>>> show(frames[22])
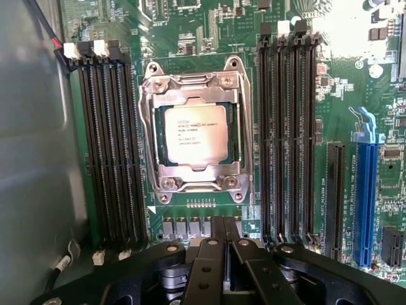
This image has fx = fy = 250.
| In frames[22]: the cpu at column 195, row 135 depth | 17.2 cm |
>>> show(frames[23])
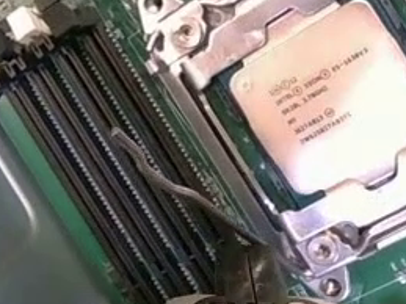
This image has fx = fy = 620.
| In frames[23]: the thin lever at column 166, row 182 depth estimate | 18.1 cm |
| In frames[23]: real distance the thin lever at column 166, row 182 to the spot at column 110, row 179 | 1.7 cm |
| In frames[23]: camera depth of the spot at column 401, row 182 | 16.0 cm |
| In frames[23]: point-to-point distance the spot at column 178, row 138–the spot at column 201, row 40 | 3.1 cm |
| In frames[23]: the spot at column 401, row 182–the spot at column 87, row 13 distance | 9.5 cm |
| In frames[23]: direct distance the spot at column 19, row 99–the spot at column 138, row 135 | 3.8 cm |
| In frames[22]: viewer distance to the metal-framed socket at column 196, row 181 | 18.0 cm |
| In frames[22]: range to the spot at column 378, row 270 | 18.6 cm |
